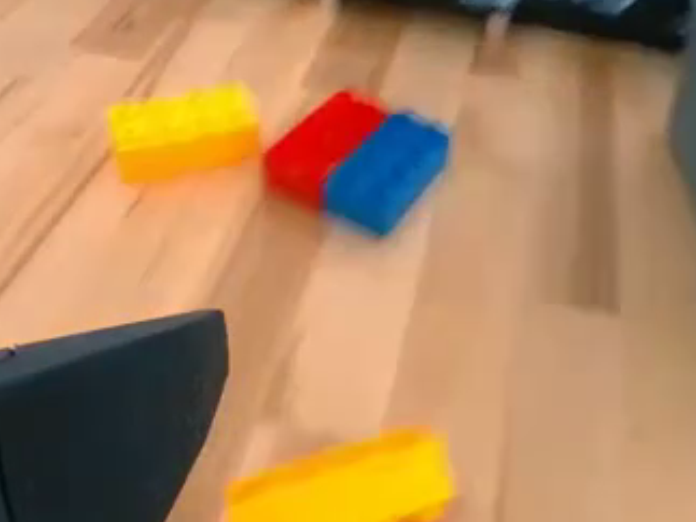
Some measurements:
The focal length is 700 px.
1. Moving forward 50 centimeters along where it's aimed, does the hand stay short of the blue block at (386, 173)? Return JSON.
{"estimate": false}
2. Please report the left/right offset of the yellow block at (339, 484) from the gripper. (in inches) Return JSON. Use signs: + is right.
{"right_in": -1.4}
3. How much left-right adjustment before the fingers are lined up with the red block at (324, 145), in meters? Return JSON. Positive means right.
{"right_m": -0.055}
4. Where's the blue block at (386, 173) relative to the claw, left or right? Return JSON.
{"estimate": "left"}
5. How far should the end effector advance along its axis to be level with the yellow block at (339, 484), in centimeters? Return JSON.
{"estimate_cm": 7.2}
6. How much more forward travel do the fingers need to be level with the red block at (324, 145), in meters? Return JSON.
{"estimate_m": 0.212}
